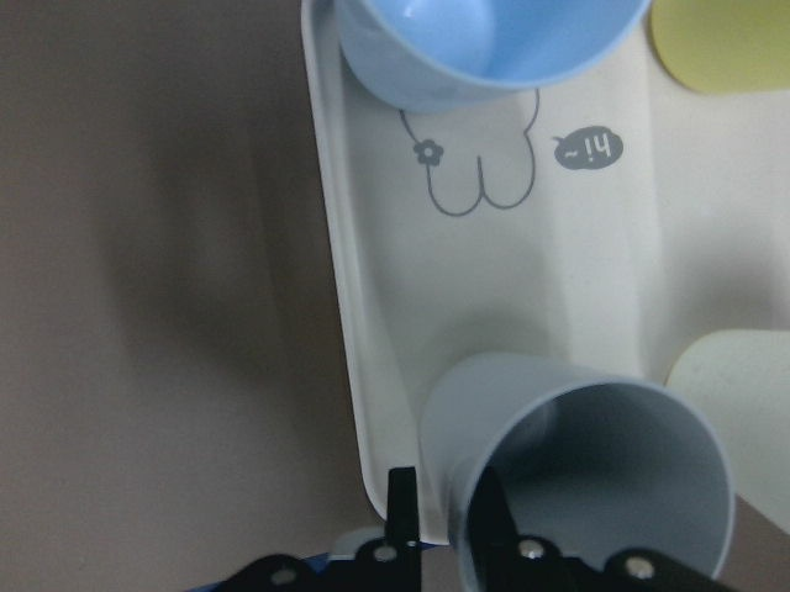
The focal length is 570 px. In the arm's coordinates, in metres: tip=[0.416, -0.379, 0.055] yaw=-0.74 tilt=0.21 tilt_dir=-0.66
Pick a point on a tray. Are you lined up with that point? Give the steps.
Tray: pixel (577, 221)
Where the gripper would land: (442, 503)
Offset right in the image: about 0.072 m
Offset up in the image: about 0.080 m
Image right, in the arm's axes = (cos(yaw), sin(yaw)) = (cos(-0.74), sin(-0.74)) = (0.738, -0.674)
Image up, in the arm's axes = (-sin(yaw), cos(yaw)) = (0.674, 0.738)
Move = offset right * image right + offset up * image up = 0.072 * (0.738, -0.674) + 0.080 * (0.674, 0.738) = (0.107, 0.011) m
New position = tip + move = (0.416, -0.379) + (0.107, 0.011) = (0.523, -0.368) m
Distance to move = sqrt(0.107^2 + 0.011^2) = 0.108 m
Lined up (within 0.02 m)? 0.108 >= 0.02, so no
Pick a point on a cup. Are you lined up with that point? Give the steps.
Cup: pixel (464, 52)
Where the gripper would land: (442, 503)
Offset right in the image: about 0.025 m
Offset up in the image: about 0.140 m
Image right, in the arm's axes = (cos(yaw), sin(yaw)) = (cos(-0.74), sin(-0.74)) = (0.738, -0.674)
Image up, in the arm's axes = (-sin(yaw), cos(yaw)) = (0.674, 0.738)
Move = offset right * image right + offset up * image up = 0.025 * (0.738, -0.674) + 0.140 * (0.674, 0.738) = (0.113, 0.086) m
New position = tip + move = (0.416, -0.379) + (0.113, 0.086) = (0.529, -0.293) m
Distance to move = sqrt(0.113^2 + 0.086^2) = 0.142 m
Lined up (within 0.02 m)? 0.142 >= 0.02, so no
